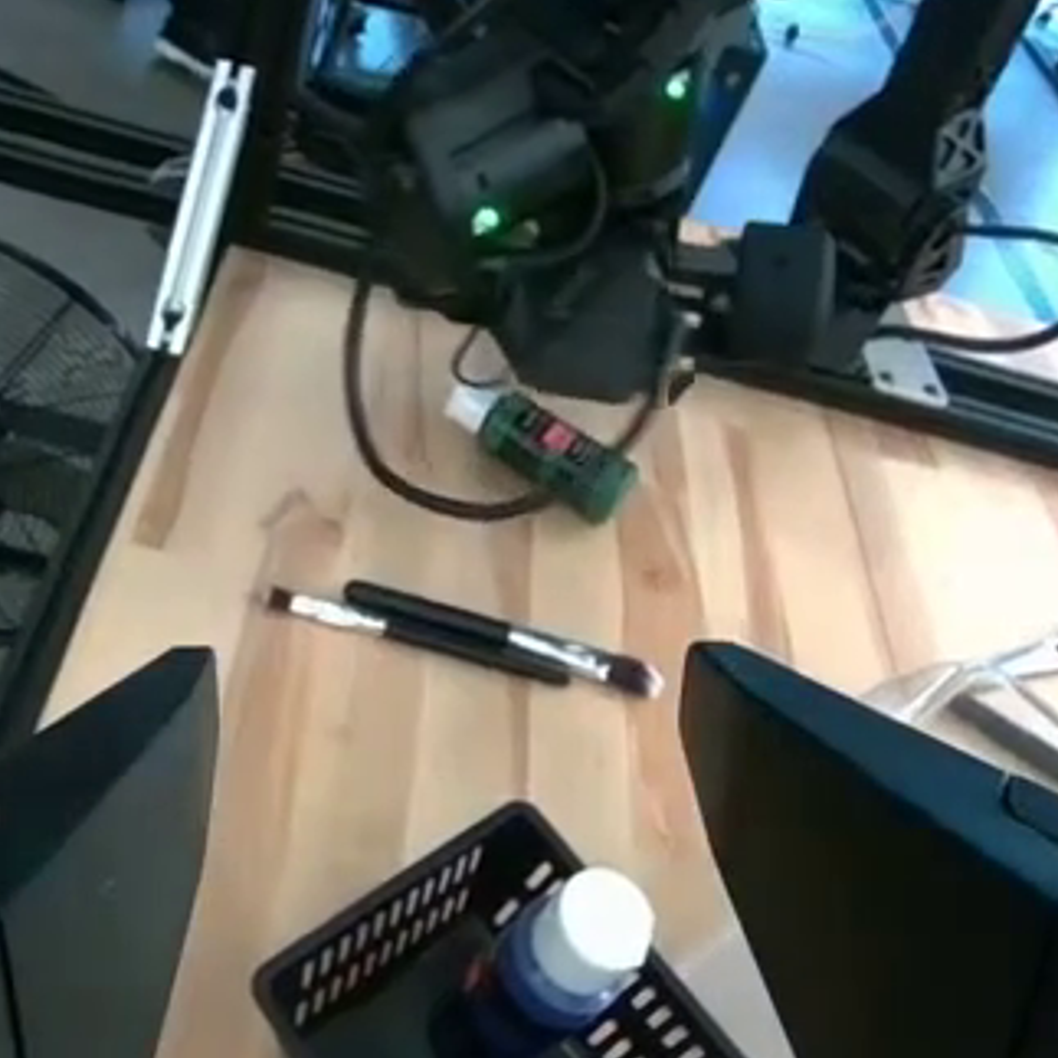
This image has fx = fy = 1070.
Before I do anything, I need to know how wide the white cap located at 594,931 is.
(a) 1.2cm
(b) 5.5cm
(c) 2.6cm
Answer: c
how far the white cap located at 594,931 from the black basket located at 355,987
(a) 9.9cm
(b) 4.6cm
(c) 6.7cm
(d) 3.1cm
Answer: a
